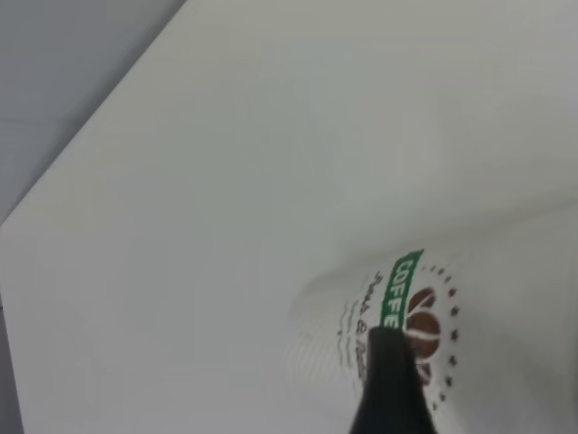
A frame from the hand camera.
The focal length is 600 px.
From the camera, how far is the spot at (50, 352)? Answer in a sentence. The distance between the lens and the spot at (50, 352) is 530mm.
How far away does the spot at (268, 405) sit from the point where this was shot? Answer in a sentence. The camera is separated from the spot at (268, 405) by 341mm.
the spot at (526, 190) vs the spot at (88, 292), which is further away
Answer in a sentence. Of the pair the spot at (526, 190) and the spot at (88, 292), the one farther out is the spot at (88, 292).
how much farther is the spot at (173, 127) compared to the spot at (519, 122)
Answer in a sentence. The spot at (173, 127) sits deeper in the scene than the spot at (519, 122), by 162mm.
Report the depth value at the spot at (264, 295). Answer in a sentence. By my estimate, the spot at (264, 295) is 344mm from the camera.
